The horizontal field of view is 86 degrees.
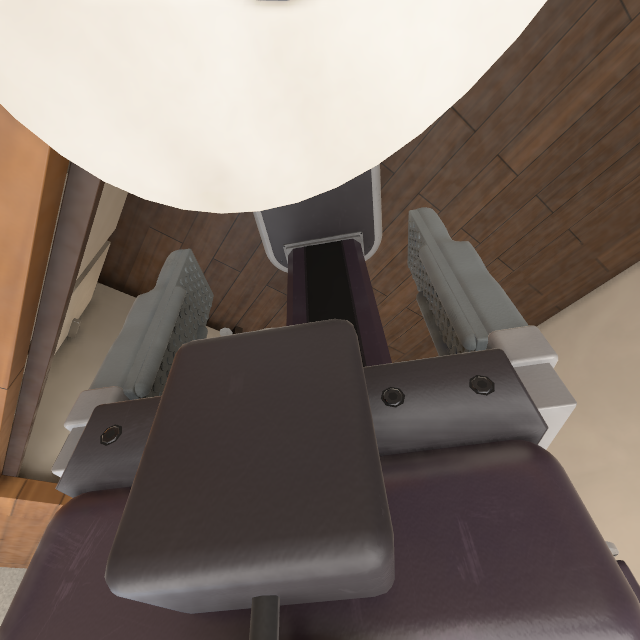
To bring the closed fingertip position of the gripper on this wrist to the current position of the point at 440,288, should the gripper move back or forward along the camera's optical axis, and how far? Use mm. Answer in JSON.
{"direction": "back", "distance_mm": 49}

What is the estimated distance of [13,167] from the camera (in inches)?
12.03

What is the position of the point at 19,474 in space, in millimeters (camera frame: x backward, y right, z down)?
(-896, -795, 409)

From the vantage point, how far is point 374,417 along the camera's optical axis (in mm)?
67

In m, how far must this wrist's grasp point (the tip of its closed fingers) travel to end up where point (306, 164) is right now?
0.174

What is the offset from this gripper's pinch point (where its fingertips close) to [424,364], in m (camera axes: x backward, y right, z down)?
(0.082, 0.030, 0.039)

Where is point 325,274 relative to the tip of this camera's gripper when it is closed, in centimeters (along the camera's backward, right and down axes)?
(-83.6, 2.4, -10.4)

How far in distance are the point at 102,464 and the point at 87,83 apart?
0.295m

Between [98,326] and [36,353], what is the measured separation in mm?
826

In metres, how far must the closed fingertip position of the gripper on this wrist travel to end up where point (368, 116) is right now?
0.182

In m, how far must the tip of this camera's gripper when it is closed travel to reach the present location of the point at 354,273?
0.831

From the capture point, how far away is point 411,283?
159.3 centimetres

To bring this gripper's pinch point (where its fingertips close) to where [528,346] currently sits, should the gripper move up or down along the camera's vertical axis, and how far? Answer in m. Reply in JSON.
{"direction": "down", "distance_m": 0.036}

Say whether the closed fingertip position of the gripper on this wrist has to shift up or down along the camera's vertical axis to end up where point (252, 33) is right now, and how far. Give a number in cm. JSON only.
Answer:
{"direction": "up", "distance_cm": 16.7}

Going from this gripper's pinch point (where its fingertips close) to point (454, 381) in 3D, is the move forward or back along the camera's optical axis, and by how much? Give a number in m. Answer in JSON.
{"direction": "back", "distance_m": 0.086}

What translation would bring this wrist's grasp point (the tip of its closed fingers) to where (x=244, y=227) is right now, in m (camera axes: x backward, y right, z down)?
(-1.193, -0.293, -0.339)

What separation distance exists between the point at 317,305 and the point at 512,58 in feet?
3.122

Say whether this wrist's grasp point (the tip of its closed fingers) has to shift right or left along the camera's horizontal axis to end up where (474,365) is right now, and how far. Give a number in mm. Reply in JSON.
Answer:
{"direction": "right", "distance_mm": 40}

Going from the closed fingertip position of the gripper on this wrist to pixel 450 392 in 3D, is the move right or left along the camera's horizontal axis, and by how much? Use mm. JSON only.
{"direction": "right", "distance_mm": 34}

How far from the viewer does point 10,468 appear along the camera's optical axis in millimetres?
820
